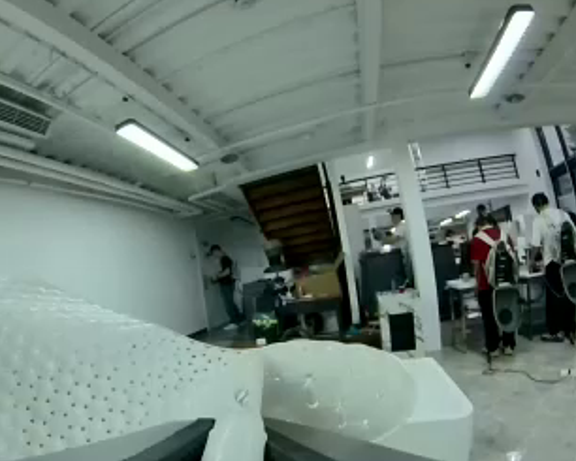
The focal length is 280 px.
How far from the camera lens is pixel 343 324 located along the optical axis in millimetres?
3618

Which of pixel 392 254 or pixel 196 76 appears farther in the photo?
pixel 392 254

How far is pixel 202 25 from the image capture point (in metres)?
1.705

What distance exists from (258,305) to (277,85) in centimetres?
233.1

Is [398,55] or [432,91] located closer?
[398,55]

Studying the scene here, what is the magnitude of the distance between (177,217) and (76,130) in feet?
8.733

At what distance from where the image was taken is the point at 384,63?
2.495 metres

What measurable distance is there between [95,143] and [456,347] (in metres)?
4.740

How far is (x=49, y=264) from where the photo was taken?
7.442ft

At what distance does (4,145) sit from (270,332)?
3.198 meters

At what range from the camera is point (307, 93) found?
110.17 inches

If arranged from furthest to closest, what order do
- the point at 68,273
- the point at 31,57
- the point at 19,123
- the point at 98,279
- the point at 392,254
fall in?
the point at 392,254, the point at 98,279, the point at 68,273, the point at 19,123, the point at 31,57

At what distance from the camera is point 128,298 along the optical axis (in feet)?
10.689

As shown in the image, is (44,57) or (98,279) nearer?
(44,57)

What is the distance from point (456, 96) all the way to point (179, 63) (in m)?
2.994

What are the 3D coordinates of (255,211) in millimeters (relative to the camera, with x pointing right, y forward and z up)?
(-554, 4900, 328)

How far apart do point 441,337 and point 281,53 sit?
11.670ft

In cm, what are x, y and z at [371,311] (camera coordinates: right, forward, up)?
(111.8, 365.4, -102.5)

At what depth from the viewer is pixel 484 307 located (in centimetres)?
277.7

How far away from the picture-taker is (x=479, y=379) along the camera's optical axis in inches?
88.63

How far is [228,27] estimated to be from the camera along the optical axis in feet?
5.852

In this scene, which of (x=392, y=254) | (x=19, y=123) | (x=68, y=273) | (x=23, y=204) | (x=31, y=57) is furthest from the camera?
(x=392, y=254)

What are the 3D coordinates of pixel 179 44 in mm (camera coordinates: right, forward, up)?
(-697, 1799, 1350)
